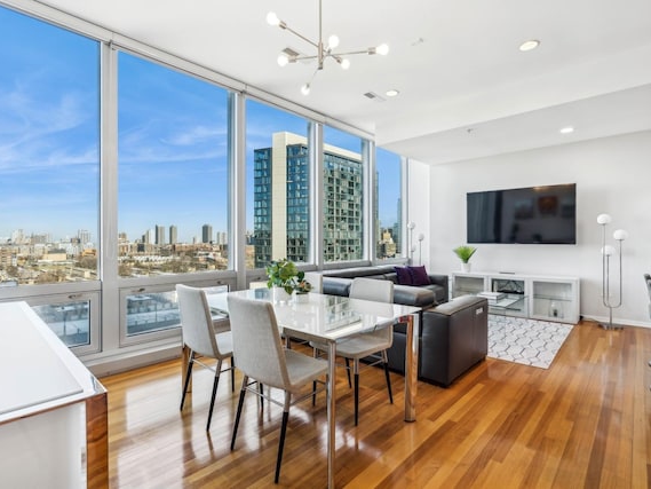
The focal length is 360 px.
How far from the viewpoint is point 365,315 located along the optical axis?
230 cm

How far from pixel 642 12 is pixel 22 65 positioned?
5.02m

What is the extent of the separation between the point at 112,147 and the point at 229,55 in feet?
4.85

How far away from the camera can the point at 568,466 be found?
6.43 ft

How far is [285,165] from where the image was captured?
505 centimetres

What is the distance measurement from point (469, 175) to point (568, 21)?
3.59 meters

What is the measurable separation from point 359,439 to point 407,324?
76 cm

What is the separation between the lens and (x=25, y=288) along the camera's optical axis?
2.87 metres

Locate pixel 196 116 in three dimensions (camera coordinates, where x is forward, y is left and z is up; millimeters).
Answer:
(4012, 1449, 1436)

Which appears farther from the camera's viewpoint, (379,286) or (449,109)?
(449,109)

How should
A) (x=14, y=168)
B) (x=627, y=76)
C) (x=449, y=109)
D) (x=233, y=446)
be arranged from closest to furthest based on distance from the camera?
1. (x=233, y=446)
2. (x=14, y=168)
3. (x=627, y=76)
4. (x=449, y=109)

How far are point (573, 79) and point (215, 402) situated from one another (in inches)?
183

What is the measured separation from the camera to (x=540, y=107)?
4.00m

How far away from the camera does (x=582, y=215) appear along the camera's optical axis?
17.7 ft

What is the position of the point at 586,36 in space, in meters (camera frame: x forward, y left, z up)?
(3.25, -2.35, 1.87)

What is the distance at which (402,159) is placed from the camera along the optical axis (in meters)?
7.53

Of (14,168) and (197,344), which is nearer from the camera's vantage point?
(197,344)

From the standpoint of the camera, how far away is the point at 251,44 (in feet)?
11.3

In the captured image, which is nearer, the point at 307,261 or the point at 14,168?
the point at 14,168

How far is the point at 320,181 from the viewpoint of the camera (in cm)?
550

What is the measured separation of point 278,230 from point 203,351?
8.99 ft

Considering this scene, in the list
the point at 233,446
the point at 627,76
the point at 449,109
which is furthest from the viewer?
the point at 449,109

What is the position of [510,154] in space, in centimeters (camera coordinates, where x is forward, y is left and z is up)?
(603, -309, 151)
